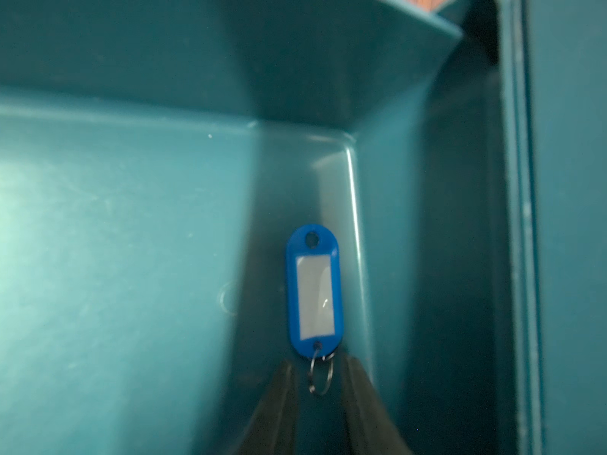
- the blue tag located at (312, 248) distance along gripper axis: 2.4cm
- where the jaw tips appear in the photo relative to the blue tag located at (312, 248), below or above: below
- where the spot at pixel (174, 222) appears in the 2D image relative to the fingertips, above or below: above
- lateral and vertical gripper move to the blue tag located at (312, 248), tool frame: 0.3cm to the right and 3.6cm up
